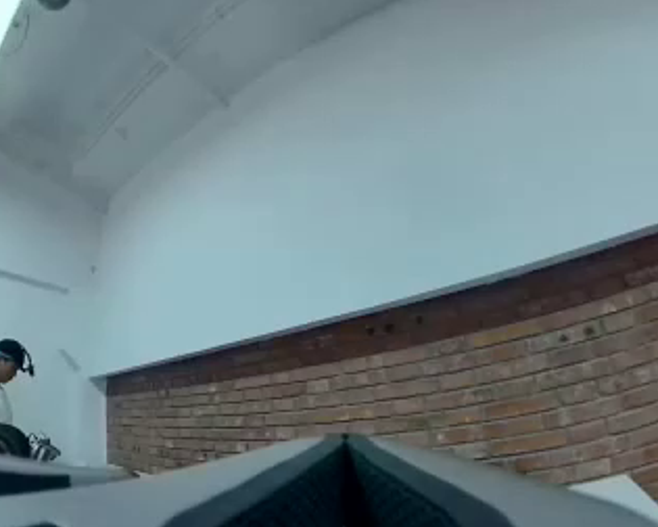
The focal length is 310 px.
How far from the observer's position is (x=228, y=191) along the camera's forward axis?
5.621 ft

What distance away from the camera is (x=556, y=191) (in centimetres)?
83.6

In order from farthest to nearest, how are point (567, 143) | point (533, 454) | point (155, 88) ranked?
point (155, 88), point (567, 143), point (533, 454)

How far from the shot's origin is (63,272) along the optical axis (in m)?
2.345

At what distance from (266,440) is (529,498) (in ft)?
4.725

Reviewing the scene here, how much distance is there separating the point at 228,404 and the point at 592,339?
153.0 cm

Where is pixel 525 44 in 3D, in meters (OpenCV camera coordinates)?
(0.797, -0.920, 1.041)

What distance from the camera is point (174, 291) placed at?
1707mm

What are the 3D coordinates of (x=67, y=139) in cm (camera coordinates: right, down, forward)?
(-223.9, -108.6, 222.4)

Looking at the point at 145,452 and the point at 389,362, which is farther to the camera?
the point at 145,452

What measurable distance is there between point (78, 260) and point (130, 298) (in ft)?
3.493

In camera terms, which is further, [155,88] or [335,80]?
[155,88]

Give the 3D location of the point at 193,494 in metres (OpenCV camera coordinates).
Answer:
(-0.033, 0.054, 0.061)

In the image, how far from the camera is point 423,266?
3.272 ft

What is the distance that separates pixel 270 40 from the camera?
5.890 feet

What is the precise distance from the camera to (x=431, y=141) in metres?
1.132

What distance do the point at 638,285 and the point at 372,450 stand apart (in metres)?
1.139

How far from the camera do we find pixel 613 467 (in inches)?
24.06

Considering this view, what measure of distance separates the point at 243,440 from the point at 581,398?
4.469ft

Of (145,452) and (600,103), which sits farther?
(145,452)

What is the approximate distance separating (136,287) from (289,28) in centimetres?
194.2

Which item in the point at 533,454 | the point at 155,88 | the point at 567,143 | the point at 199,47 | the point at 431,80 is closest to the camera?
the point at 533,454

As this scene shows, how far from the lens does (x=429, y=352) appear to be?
1035 mm
